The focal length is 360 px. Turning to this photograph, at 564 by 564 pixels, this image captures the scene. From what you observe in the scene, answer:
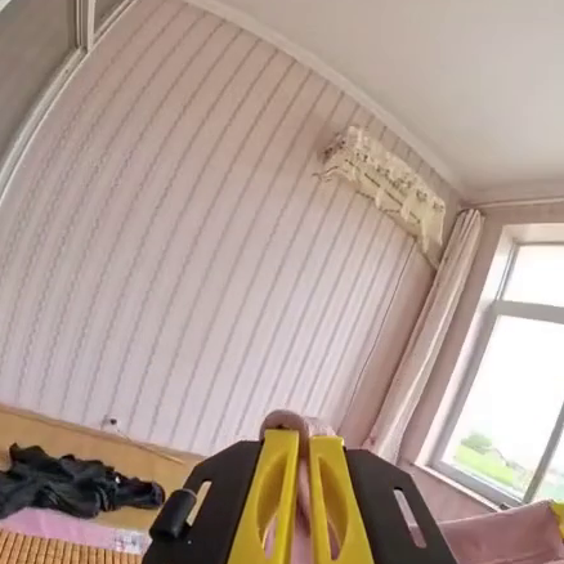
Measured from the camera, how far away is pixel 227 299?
202.7cm

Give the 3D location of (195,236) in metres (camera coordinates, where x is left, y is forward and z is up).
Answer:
(0.460, 1.992, 0.260)

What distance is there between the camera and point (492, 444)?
5.923 ft

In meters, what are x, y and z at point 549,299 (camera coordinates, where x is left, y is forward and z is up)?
(-1.794, 2.124, 0.031)

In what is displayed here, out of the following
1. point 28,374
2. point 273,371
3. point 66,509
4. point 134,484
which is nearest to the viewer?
point 66,509

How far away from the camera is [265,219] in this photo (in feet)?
7.06

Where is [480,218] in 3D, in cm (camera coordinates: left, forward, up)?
(-149.8, 265.9, 59.5)

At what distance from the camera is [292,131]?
2259 millimetres

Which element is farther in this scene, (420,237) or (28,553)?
(420,237)

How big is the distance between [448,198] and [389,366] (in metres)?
1.41

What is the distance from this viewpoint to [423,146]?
2583 mm

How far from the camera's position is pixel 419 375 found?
7.128 ft

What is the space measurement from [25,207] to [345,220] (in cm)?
181.5

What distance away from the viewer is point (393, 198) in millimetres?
2361

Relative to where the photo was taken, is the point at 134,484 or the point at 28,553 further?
the point at 134,484

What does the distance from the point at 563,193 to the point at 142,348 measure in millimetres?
2815

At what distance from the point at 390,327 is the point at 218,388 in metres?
1.24

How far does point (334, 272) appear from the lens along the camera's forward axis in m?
2.30

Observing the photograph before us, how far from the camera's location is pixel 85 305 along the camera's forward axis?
174.6cm

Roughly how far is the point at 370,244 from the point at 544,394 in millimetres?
1434

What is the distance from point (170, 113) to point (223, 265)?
36.66 inches

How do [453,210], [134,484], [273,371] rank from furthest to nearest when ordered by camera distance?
[453,210] > [273,371] > [134,484]

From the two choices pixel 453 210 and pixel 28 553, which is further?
pixel 453 210
